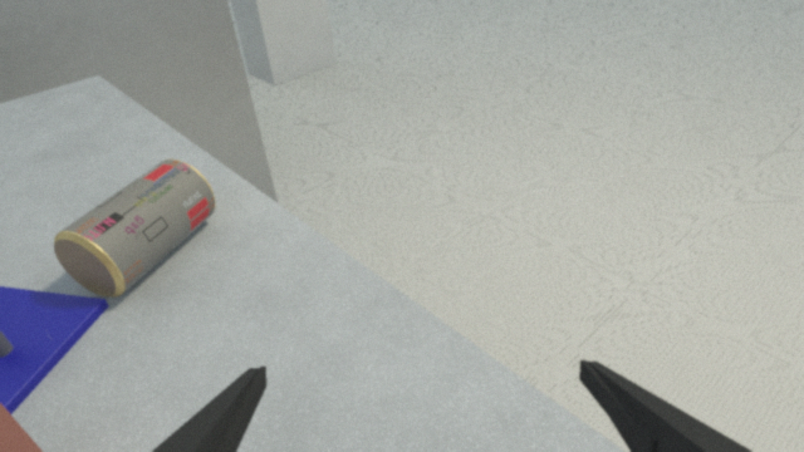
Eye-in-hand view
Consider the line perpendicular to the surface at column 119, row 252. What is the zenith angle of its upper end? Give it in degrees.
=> 67°
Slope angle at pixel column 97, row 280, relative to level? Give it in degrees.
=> 90°
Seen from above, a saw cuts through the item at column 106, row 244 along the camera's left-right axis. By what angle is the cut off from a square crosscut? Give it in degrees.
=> 25°
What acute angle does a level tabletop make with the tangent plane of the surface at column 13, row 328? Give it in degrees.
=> 0°
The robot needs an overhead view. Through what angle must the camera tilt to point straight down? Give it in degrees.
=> 53°
